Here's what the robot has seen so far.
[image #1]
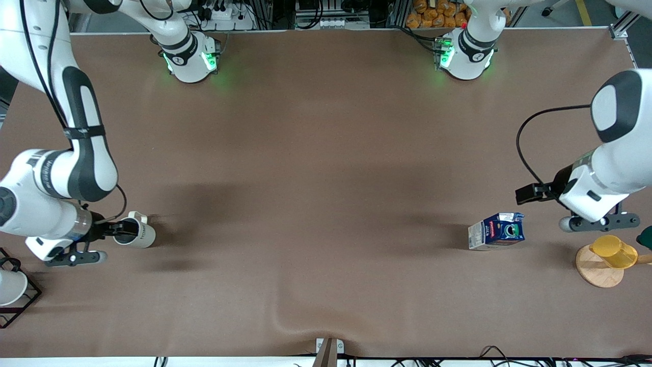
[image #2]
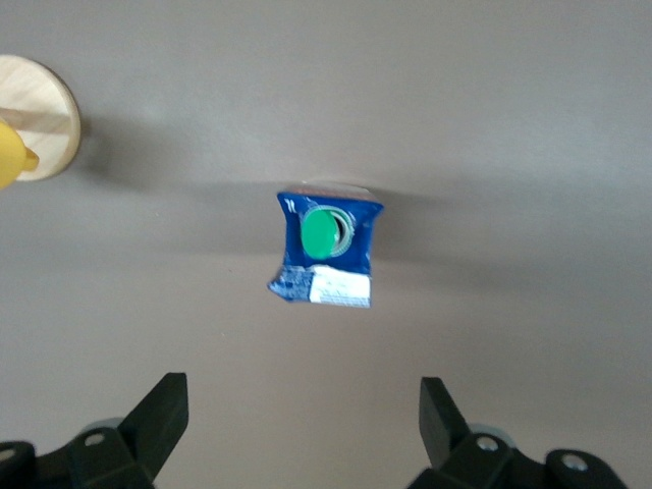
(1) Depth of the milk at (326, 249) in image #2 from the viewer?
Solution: 25.2 cm
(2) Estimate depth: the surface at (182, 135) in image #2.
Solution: 43.4 cm
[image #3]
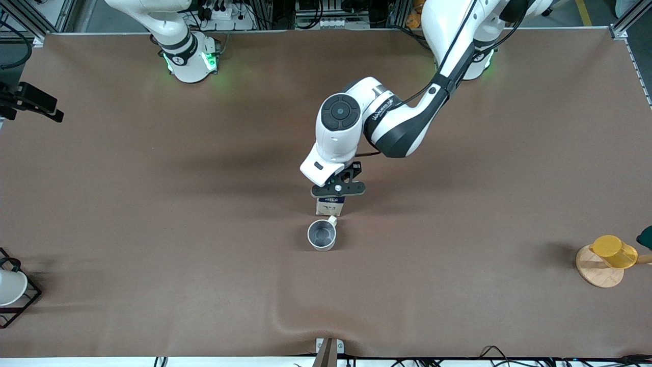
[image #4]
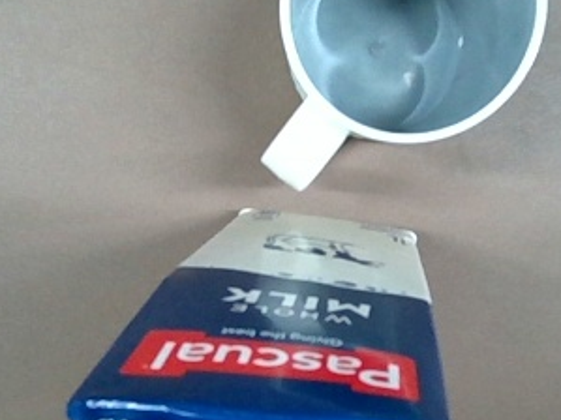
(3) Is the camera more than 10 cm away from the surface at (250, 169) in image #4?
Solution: Yes
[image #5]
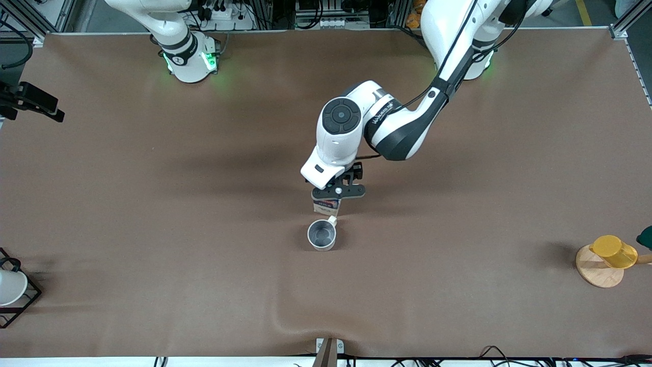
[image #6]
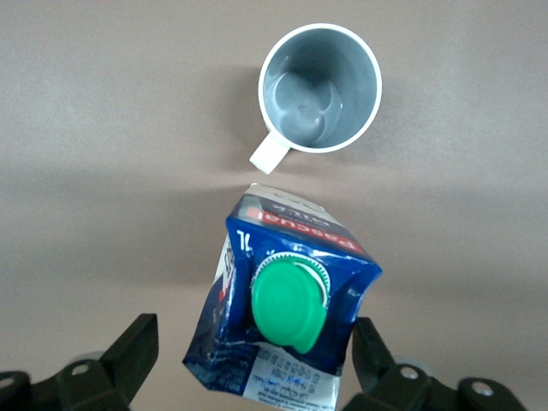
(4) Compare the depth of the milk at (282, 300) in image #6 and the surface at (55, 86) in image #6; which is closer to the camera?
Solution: The milk at (282, 300) in image #6
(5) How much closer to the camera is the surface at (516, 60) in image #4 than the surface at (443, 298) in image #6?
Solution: 11.0 cm
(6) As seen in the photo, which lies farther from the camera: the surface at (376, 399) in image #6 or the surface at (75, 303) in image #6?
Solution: The surface at (75, 303) in image #6
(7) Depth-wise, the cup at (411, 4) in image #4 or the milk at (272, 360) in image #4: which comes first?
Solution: The milk
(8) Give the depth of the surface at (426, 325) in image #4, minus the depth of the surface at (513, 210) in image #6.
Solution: -17.5 cm
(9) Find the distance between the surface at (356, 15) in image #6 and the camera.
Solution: 29.9 cm
